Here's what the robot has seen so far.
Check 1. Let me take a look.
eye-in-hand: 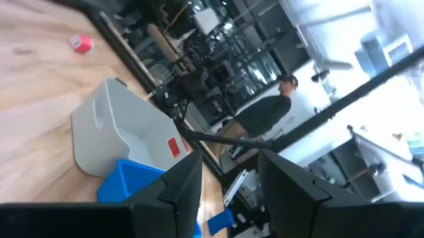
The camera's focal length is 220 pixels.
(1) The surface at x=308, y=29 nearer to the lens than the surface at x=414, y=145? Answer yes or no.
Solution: No.
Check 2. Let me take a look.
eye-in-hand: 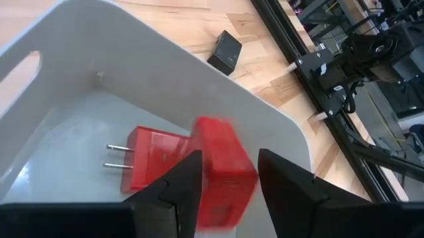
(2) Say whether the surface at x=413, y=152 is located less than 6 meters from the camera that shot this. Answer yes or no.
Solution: Yes.
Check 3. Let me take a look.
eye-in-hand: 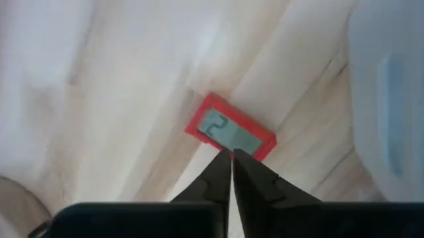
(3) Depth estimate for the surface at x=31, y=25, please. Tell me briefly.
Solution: The camera is 0.18 meters from the surface at x=31, y=25.
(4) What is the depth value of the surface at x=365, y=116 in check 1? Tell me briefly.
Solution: Approximately 2.99 meters.
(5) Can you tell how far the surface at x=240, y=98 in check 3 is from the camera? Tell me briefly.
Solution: 0.16 meters.
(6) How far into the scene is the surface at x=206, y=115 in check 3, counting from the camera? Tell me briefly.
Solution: It's roughly 0.17 meters from the lens.
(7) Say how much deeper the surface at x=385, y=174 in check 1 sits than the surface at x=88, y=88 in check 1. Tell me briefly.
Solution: That's about 2.87 meters.
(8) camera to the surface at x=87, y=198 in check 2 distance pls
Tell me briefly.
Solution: Estimated at 0.14 meters.
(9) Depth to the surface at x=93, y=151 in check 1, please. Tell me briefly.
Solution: Looks like 0.28 meters.
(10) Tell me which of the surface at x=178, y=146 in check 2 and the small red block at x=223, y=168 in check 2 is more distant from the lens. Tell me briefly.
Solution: Farther: the surface at x=178, y=146 in check 2
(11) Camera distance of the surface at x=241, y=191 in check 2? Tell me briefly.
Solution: 0.10 meters from the camera.
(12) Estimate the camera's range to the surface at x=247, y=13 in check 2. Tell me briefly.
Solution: Roughly 0.40 meters.
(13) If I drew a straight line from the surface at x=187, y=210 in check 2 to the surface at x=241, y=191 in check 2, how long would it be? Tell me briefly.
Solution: Just about 0.04 meters.
